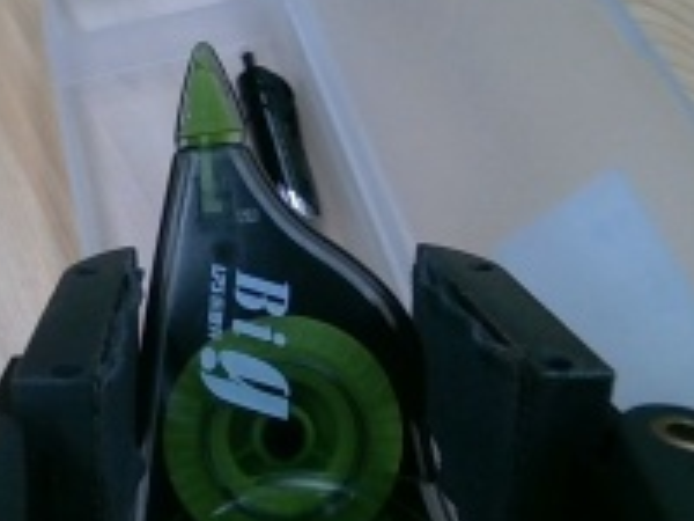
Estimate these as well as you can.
In terms of distance from the camera, does the pen at (279, 133) exceed the spot at (591, 383)? -> Yes.
Is the spot at (348, 158) more distant from the camera than 10 centimetres? -> Yes.
What's the distance to the spot at (282, 109) from the camera position? -> 21.6 centimetres.
Can you tell if the spot at (362, 81) is more than 10 centimetres away from the camera? -> Yes.
Which object lies further away from the lens, the spot at (220, 342) or the spot at (501, 196)? -> The spot at (501, 196).
What's the depth to the spot at (549, 168)? -> 21.8 centimetres.
